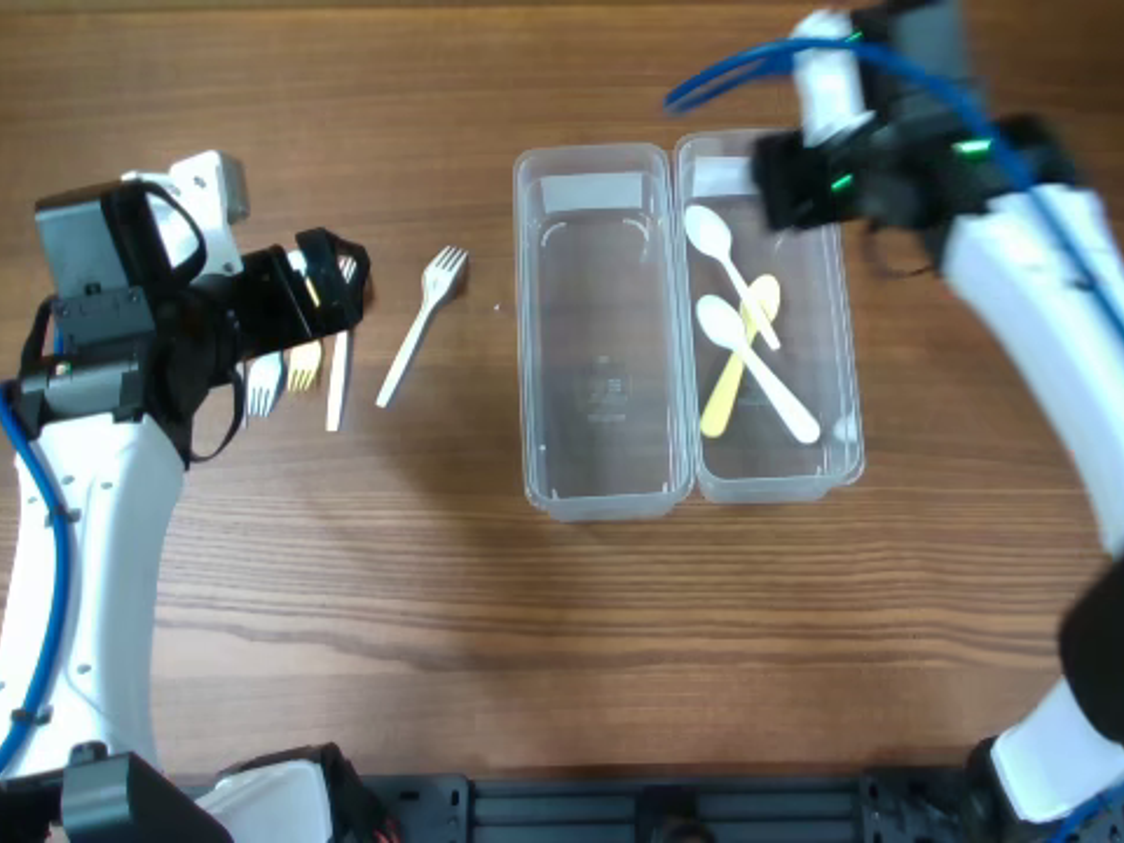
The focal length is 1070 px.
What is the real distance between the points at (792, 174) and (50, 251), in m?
0.44
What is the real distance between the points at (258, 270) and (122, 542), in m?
0.25
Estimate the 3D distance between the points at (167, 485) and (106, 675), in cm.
12.2
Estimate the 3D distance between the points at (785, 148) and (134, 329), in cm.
40.7
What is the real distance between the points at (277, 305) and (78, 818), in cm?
36.7
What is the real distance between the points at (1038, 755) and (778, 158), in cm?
40.7
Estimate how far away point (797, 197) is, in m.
0.70
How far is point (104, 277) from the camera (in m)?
0.57
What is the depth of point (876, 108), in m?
0.61
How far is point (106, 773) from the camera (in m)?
0.40
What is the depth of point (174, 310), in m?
0.62
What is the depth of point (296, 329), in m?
0.69
